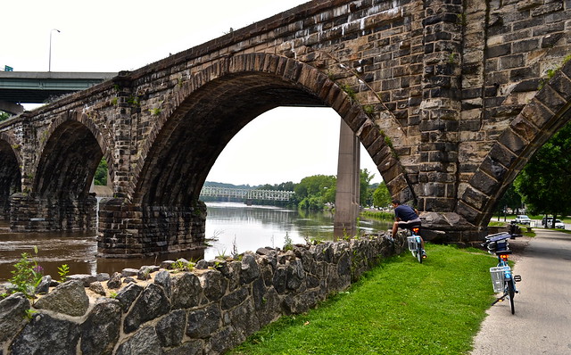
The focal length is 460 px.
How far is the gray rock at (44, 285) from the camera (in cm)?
340.2
